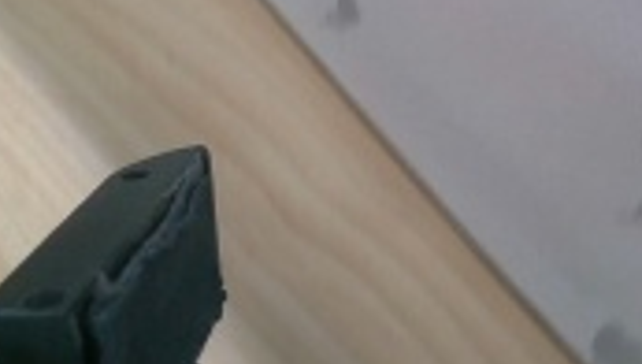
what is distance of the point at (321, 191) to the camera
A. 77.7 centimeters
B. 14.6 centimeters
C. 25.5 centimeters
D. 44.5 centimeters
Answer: C. 25.5 centimeters
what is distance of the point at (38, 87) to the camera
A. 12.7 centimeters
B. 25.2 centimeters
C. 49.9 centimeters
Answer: B. 25.2 centimeters
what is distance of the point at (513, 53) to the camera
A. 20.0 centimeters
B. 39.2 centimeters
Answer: A. 20.0 centimeters
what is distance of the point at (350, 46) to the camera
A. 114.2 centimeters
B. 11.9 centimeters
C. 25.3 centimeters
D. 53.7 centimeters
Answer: C. 25.3 centimeters
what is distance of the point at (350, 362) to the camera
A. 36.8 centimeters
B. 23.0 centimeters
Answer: B. 23.0 centimeters
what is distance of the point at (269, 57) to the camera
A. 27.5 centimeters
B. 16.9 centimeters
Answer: A. 27.5 centimeters
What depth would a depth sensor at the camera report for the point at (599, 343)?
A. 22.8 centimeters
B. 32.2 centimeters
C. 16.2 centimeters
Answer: A. 22.8 centimeters
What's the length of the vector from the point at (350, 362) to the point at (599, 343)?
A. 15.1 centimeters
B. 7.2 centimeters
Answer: B. 7.2 centimeters
